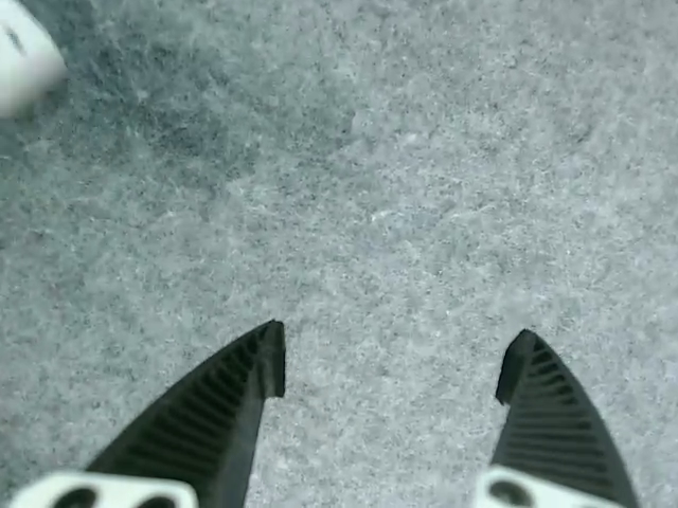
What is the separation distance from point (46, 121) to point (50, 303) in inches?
2.73

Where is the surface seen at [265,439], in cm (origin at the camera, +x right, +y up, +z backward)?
(-2.8, -8.0, -20.1)

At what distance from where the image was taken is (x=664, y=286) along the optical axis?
0.707ft

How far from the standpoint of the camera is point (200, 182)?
0.189m

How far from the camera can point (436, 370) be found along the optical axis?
20.8cm

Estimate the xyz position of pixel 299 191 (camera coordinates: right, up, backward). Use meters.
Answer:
(-0.013, 0.024, -0.194)

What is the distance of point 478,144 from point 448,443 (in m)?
0.130

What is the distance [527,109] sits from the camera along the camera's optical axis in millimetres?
203

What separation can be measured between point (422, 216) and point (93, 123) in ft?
0.439

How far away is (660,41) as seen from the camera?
0.208 metres

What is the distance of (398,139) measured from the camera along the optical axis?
197 millimetres

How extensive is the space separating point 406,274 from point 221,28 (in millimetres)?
123

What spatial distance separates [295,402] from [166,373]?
0.053 meters

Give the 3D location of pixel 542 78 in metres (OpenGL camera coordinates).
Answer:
(0.089, 0.072, -0.203)

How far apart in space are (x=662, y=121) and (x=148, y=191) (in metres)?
0.219

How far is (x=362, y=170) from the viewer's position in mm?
196

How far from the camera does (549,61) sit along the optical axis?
0.203m

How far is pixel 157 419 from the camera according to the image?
8.9 cm
